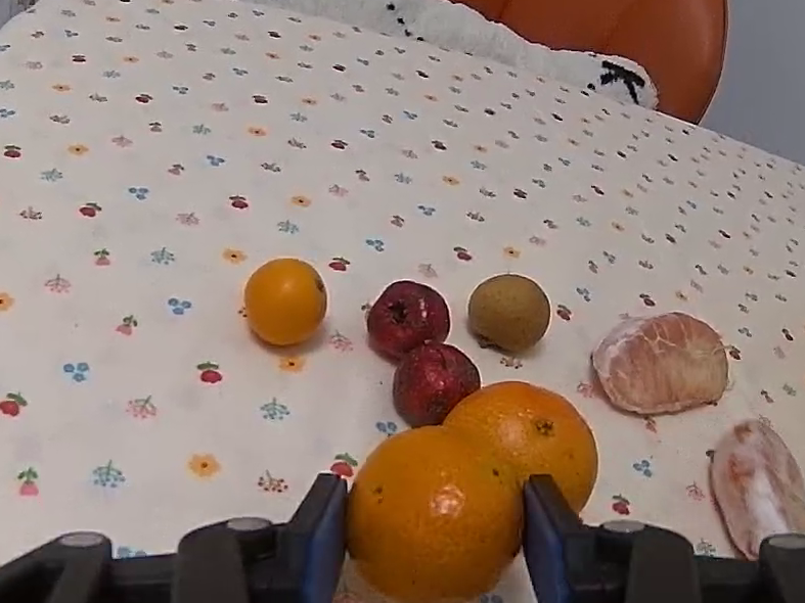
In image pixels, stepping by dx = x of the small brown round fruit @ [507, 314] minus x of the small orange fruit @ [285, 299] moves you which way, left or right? right
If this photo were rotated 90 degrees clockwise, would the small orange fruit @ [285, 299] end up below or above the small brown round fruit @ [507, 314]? above
